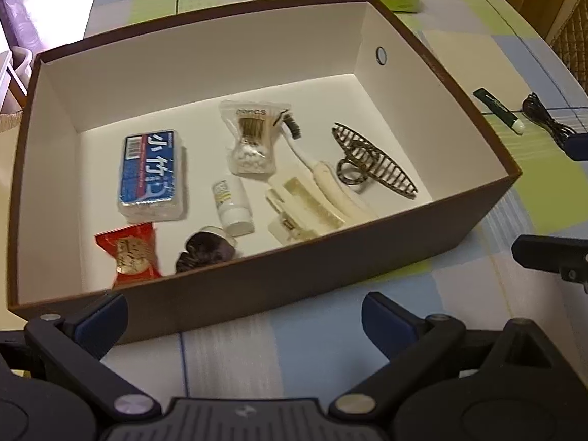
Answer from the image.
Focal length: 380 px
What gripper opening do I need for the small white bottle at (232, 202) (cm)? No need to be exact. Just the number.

3

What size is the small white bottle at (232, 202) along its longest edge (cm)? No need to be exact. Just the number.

5

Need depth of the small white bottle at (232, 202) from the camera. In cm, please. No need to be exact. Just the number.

31

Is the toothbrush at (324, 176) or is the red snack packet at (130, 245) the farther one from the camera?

toothbrush

